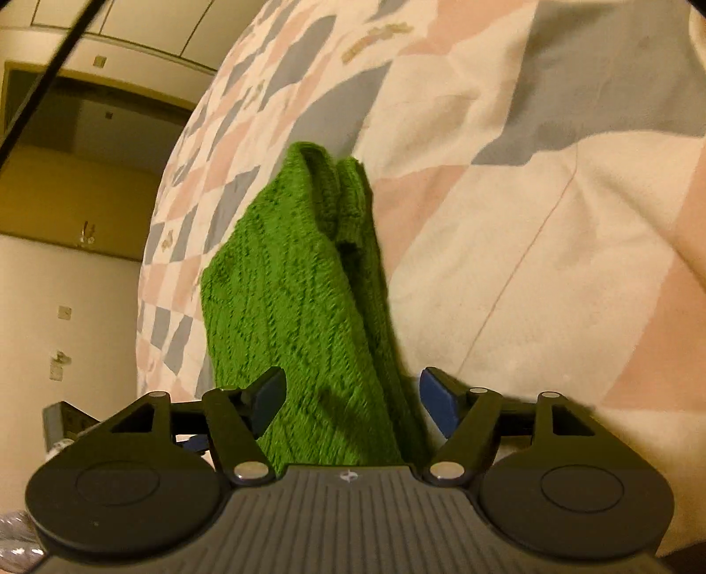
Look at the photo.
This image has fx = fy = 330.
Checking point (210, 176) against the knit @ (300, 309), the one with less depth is the knit @ (300, 309).
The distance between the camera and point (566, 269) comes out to 4.6 inches.
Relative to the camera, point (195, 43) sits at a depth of 54.8 inches.
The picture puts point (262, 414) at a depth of 4.3 inches.
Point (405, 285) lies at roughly 7.1 inches from the camera.
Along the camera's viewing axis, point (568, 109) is 4.7 inches out.
